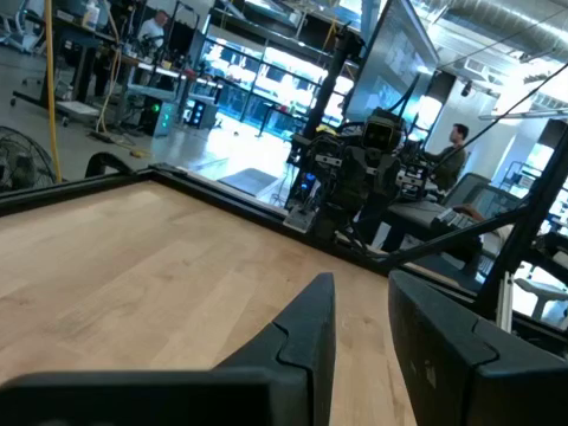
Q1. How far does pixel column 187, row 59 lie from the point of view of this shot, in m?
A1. 4.89

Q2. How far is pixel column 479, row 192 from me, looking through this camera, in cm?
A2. 284

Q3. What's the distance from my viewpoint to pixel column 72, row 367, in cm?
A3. 31

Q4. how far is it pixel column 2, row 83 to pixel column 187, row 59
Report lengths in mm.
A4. 2032

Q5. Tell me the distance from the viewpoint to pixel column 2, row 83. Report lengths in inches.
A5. 183

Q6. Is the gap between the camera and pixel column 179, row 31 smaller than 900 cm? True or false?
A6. True.

